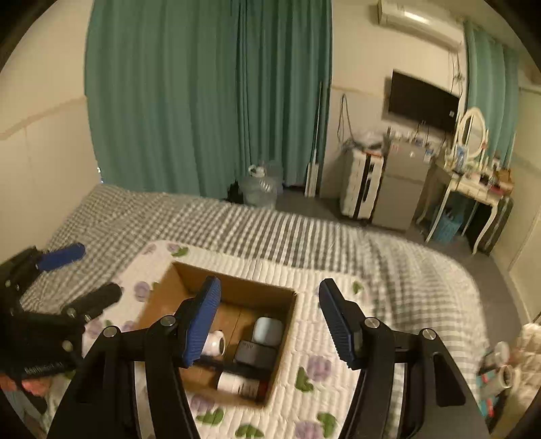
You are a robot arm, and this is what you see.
Q1. How far away from the viewer does the dark case at (255, 355) sit? Report lengths in centimetres.
A1. ~29 cm.

Q2. I want the depth gap: how far behind the surface at (160, 171) is the surface at (390, 231)? Report lengths in centimetres.
A2. ~50 cm.

Q3. The surface at (168, 279) closer than 20 cm to the lens? Write 1 for yes and 0 for no.
A3. 0

Q4. Any idea how far the surface at (168, 279) is from the dark case at (255, 355)? Report lengths in centimetres.
A4. ~20 cm.

Q5. How far is the surface at (390, 231) away from the surface at (414, 312)? Report lengths in centimetres.
A5. ~167 cm.

Q6. At what distance from the camera does the surface at (414, 312) appear? Report lengths in centimetres.
A6. ~30 cm.

